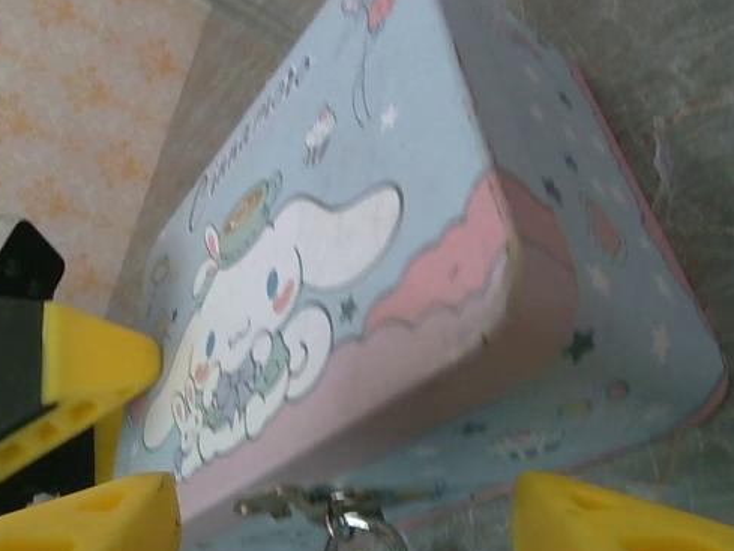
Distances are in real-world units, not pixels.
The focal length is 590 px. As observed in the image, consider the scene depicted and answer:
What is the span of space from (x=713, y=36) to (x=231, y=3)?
56.4 centimetres

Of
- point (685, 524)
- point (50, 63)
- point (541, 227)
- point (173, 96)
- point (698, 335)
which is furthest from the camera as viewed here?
point (173, 96)

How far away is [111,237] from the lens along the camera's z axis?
0.693 metres

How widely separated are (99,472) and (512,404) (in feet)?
0.711

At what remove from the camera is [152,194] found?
63.4cm

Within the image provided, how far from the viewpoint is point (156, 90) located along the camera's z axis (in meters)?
0.721

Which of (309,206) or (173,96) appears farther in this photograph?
(173,96)

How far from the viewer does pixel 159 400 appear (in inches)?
7.31

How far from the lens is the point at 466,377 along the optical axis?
0.093 meters

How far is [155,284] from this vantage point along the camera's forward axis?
0.749 ft

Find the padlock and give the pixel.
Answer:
[353, 536]

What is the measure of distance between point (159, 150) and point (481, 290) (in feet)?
2.332

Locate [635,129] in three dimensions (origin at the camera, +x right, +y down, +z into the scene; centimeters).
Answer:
(7.5, -4.1, 16.6)

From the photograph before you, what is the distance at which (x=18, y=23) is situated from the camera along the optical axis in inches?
24.93

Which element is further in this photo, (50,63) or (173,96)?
(173,96)

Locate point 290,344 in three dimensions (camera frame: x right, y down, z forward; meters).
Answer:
(-0.017, 0.015, 0.129)

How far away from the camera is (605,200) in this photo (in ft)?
0.423

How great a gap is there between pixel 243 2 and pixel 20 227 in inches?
16.32
